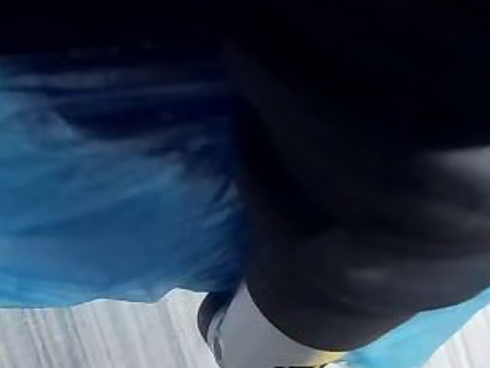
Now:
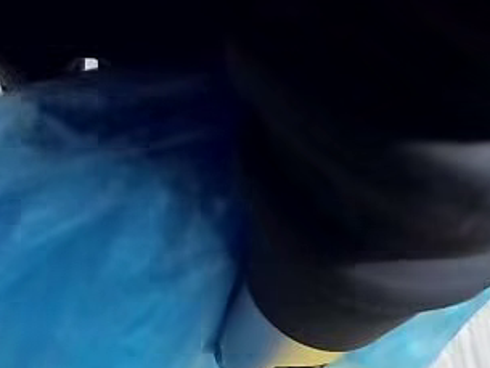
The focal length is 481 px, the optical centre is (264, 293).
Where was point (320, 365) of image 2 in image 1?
on the gripper
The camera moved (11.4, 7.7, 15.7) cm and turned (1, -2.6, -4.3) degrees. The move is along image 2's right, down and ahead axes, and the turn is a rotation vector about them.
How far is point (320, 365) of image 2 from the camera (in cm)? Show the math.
Same point in image 1: it moves with the camera, so can't triangulate
Estimated depth ≈ 11.1 cm
